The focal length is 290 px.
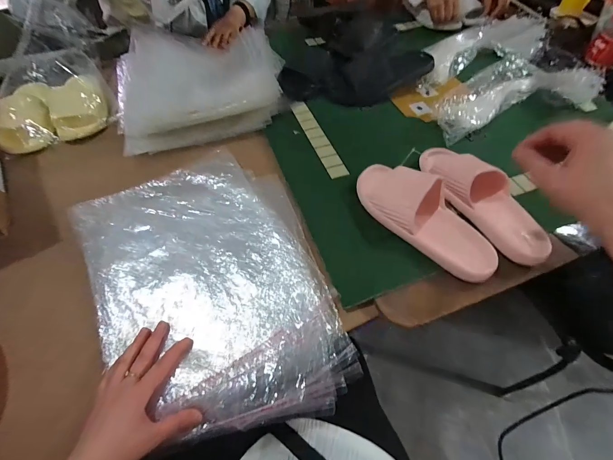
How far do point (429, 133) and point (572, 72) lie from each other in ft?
1.445

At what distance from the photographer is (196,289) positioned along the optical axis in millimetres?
451

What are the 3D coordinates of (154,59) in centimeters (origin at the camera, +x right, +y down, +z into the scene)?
(-35.5, -39.7, 67.3)

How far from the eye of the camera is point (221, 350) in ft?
1.329

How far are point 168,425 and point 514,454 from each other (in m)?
1.137

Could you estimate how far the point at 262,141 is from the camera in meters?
0.633

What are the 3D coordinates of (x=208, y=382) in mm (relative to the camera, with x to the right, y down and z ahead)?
(-130, 202, 382)

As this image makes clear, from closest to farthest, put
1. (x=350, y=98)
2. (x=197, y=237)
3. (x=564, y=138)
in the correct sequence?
(x=564, y=138) < (x=197, y=237) < (x=350, y=98)

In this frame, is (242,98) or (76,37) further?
(76,37)

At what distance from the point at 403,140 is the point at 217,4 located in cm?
90.3

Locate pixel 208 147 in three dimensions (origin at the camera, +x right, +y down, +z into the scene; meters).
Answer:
(-0.211, -0.179, 0.624)

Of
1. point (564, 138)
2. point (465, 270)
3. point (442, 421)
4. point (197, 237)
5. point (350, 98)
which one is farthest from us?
point (442, 421)

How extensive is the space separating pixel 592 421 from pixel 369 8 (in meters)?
1.615

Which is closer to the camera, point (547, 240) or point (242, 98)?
point (547, 240)

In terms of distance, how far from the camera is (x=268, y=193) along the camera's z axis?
55.0cm

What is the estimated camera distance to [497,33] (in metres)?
0.811

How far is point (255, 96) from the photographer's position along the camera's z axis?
625 millimetres

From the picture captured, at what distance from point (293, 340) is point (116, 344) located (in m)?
0.252

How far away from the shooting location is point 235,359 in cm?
39.7

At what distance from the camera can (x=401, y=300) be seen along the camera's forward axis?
0.428 metres

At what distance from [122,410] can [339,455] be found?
299 mm

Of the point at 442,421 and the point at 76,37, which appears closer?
the point at 76,37

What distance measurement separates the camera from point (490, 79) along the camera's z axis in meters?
0.682
